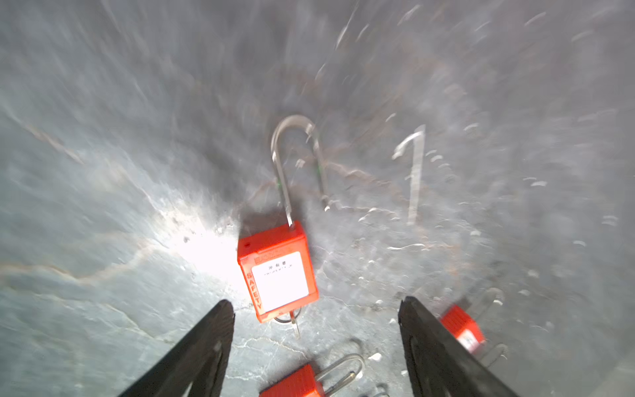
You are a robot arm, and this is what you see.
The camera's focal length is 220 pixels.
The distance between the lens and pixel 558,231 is 24.6 centimeters.
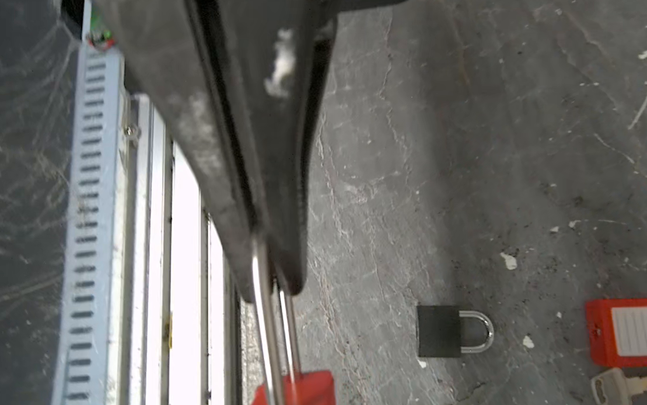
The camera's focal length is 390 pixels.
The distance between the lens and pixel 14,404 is 28.4 centimeters.
